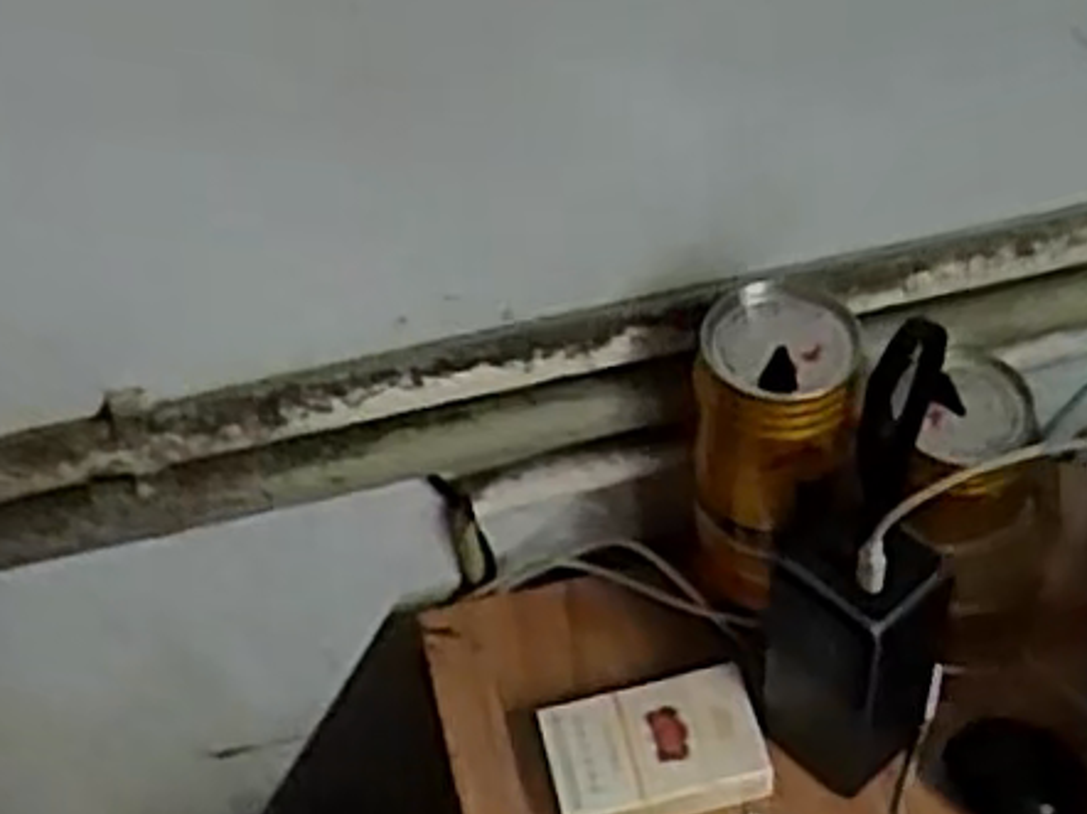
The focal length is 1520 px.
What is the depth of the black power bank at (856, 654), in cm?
61.3
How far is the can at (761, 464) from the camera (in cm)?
62.3
